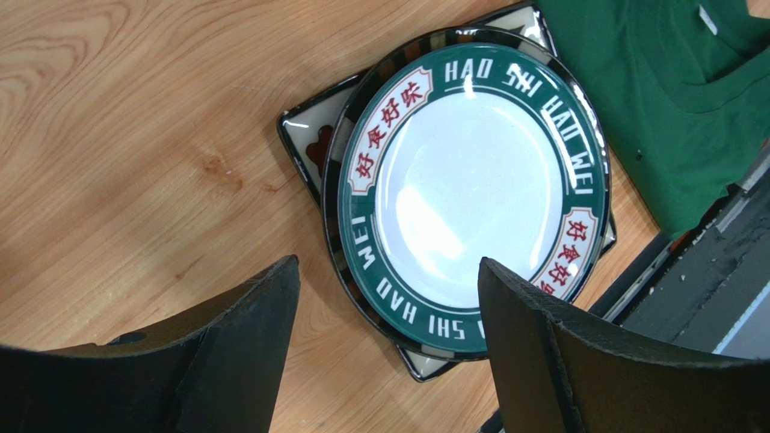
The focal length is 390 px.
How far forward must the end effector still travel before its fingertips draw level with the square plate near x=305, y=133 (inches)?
Something like 4.3 inches.
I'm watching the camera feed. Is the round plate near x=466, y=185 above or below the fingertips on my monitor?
The round plate near x=466, y=185 appears above the fingertips in the picture.
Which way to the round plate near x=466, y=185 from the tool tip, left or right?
Looks like right.
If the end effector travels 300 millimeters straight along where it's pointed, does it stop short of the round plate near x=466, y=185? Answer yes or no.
no
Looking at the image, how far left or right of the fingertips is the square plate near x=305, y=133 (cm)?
5.2 centimeters left, roughly.
